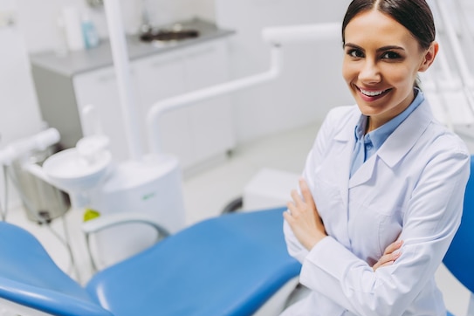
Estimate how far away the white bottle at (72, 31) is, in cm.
282.8
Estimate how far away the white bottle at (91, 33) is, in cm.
288.5
